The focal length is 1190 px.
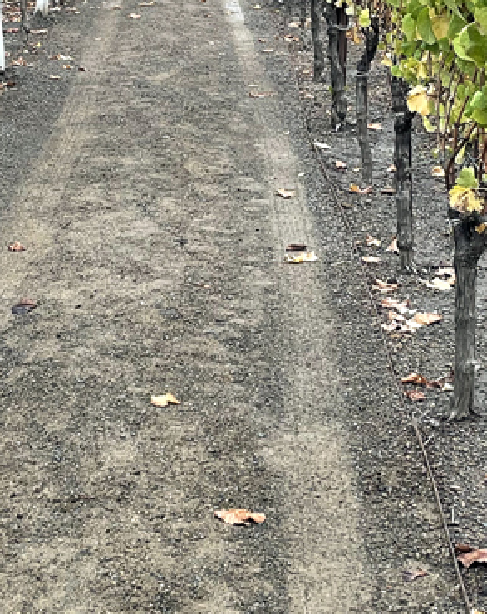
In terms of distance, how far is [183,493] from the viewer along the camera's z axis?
644 cm

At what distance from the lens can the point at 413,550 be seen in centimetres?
597

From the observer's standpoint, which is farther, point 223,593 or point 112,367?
point 112,367

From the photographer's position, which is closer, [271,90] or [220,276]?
[220,276]

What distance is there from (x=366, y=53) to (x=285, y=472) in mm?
5664

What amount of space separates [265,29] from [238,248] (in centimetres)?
1182

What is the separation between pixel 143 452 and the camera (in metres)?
6.86

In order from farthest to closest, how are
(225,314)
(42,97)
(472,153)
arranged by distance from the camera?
(42,97) → (225,314) → (472,153)

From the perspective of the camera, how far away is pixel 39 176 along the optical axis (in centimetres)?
1210

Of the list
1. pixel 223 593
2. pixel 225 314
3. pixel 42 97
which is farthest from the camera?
pixel 42 97

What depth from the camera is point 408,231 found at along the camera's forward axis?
9.63 m

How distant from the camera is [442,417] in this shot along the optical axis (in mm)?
7361

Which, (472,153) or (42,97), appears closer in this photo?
(472,153)

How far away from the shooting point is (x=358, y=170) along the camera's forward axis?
12.8 m

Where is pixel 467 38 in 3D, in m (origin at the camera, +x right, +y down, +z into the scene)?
(1.07, -1.28, 5.61)

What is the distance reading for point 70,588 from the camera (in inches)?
222

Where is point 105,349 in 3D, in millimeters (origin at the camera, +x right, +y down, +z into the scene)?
(-945, 284, 8197)

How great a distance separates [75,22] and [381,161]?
1013 cm

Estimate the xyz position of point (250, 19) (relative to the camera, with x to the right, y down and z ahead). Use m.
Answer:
(0.13, -5.49, 22.25)

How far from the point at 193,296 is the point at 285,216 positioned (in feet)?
7.28

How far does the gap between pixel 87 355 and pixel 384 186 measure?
5.01 metres

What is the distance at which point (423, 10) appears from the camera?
6.80 meters

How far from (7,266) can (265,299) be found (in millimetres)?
2187
